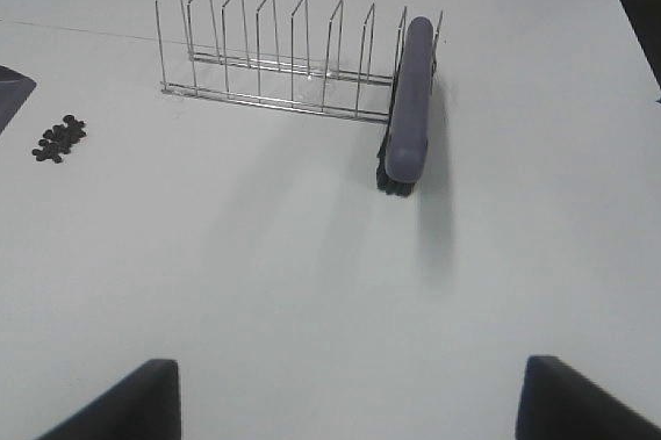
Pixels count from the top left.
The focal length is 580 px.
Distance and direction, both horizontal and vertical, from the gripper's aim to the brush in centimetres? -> 6 cm to the right; 2 cm up
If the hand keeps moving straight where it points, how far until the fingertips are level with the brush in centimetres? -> approx. 37 cm
